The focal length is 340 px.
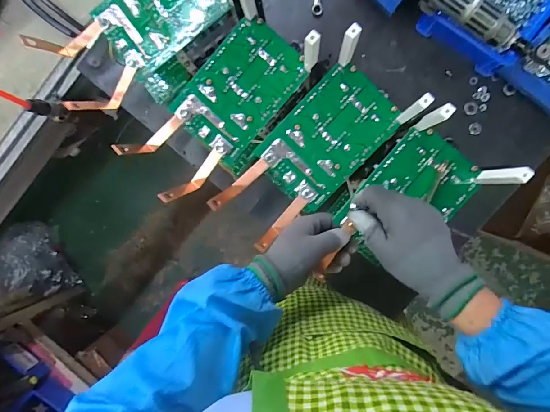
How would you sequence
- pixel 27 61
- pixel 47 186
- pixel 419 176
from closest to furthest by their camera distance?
pixel 419 176 < pixel 27 61 < pixel 47 186

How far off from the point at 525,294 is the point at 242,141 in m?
1.273

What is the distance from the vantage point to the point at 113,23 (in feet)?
1.452

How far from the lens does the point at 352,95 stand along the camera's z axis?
0.428 meters

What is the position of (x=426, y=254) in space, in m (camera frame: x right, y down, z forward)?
(0.151, 0.049, 0.339)

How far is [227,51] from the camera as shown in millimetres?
436

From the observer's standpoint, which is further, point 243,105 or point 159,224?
point 159,224

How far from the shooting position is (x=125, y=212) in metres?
1.326

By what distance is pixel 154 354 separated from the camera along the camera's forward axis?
336 millimetres

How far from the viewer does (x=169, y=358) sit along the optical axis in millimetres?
330

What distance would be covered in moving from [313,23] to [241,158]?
0.823 feet

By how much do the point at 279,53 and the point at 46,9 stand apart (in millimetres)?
463

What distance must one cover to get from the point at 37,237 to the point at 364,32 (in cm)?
132.7

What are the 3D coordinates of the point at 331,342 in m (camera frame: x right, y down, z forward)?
(0.066, 0.160, 0.396)

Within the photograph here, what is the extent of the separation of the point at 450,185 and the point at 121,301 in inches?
50.73

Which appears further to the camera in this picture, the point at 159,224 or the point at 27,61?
the point at 159,224

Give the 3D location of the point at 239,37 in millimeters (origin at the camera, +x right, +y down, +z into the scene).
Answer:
(-45, -216, 433)

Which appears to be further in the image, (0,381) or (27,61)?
(0,381)

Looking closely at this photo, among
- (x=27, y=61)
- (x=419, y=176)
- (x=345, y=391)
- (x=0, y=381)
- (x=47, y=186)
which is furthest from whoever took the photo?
(x=47, y=186)

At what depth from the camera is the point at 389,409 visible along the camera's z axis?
19.9cm

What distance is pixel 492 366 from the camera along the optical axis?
0.292 m

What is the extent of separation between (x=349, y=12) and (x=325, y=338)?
490 millimetres

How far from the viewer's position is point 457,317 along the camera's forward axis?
324 mm
